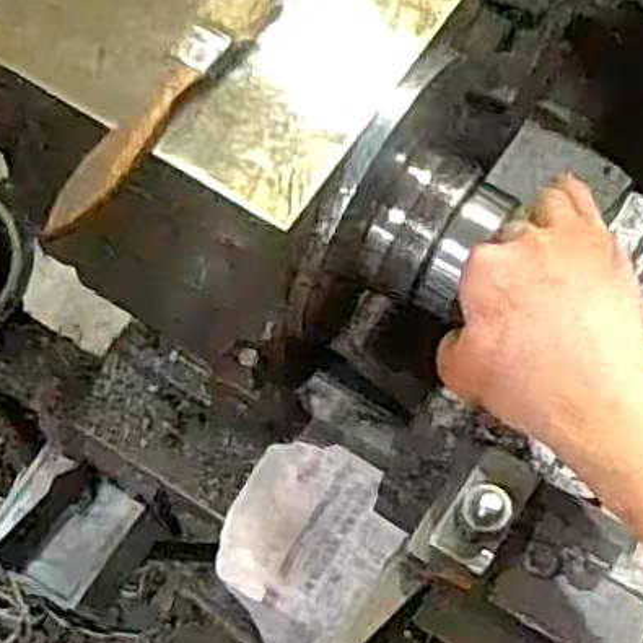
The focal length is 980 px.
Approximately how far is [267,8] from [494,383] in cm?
18.5

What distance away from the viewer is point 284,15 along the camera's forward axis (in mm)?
434

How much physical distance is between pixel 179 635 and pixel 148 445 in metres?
0.68

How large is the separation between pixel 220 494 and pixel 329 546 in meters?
0.09

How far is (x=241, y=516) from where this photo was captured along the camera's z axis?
648 millimetres

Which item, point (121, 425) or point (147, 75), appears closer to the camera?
point (147, 75)

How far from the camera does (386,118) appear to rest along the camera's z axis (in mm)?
422

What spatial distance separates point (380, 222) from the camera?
1.498ft

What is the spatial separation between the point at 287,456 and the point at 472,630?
203 millimetres

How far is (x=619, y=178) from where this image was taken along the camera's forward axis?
1086 mm

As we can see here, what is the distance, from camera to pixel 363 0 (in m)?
0.44

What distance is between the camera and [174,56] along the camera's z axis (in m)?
0.41

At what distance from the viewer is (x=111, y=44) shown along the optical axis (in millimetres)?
430

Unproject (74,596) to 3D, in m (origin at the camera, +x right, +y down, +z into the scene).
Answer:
(-0.176, 0.195, 0.670)

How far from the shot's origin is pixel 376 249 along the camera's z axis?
461 mm

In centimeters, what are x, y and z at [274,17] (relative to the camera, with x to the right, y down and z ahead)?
(-2.0, -12.7, 43.3)

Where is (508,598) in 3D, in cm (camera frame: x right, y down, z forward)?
(8.7, 12.9, 44.2)

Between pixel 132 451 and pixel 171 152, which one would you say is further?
pixel 132 451

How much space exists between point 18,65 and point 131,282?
247mm

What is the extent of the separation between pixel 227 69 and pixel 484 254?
13.1cm
